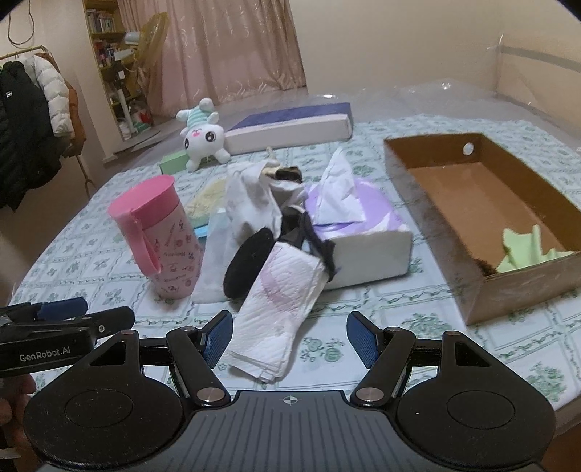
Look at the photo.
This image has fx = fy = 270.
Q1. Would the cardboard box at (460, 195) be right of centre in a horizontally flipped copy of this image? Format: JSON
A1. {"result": "no"}

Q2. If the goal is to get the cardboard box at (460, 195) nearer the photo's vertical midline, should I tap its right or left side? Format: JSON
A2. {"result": "right"}

